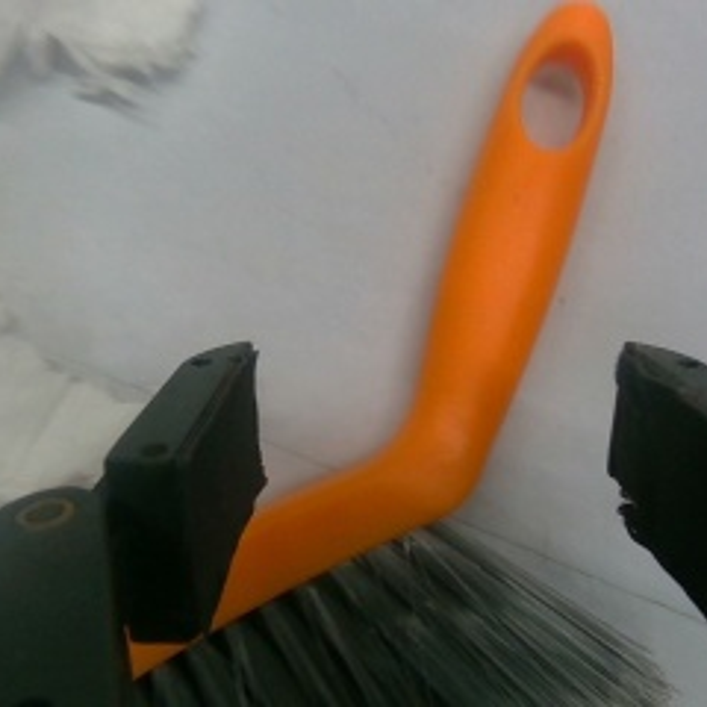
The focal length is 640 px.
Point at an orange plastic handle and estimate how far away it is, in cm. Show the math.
Location: (396, 493)
Endpoints: (323, 571), (611, 71)
Span in pixels = √((611 − 323)² + (571 − 71)²) = 577 px
Real span ≈ 12.2 cm
Depth = focal length × real span / span in pixels = 640 × 12.2 / 577 = 13.5 cm
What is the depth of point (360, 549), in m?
0.128
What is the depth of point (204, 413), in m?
0.079
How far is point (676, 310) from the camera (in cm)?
14.8
